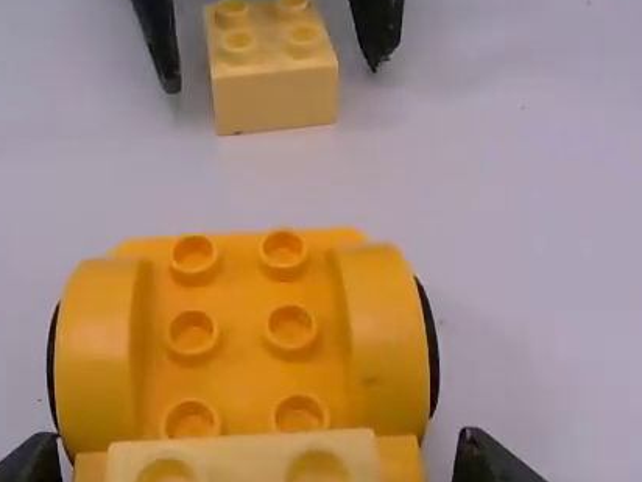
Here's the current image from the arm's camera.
Between point (x=304, y=445) and point (x=131, y=262), the object deeper in the scene is point (x=131, y=262).
Point (x=262, y=245) and point (x=515, y=72) are 11.3 cm apart.
Of point (x=515, y=72) and point (x=74, y=214), nearest the camera position is point (x=74, y=214).
The picture puts point (x=352, y=187) at a depth of 15.3 cm.
